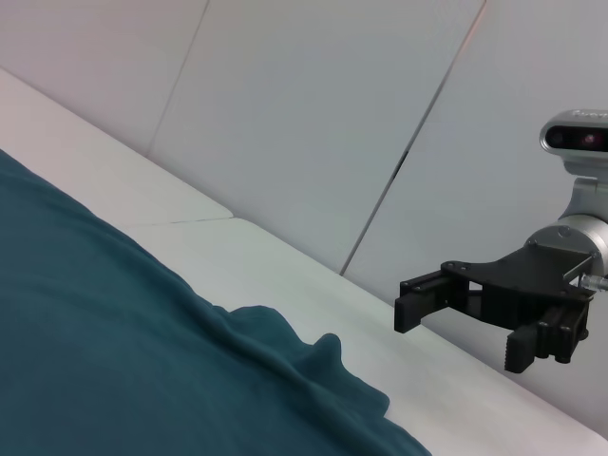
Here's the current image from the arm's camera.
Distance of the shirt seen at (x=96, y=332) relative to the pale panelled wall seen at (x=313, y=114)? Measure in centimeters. ~52.0 cm
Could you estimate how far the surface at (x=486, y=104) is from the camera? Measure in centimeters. The surface at (x=486, y=104) sits about 75.5 cm away.
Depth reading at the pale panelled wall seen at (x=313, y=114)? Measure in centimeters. The pale panelled wall seen at (x=313, y=114) sits about 84.2 cm away.
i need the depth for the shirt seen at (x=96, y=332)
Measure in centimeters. 41.4 cm or so.
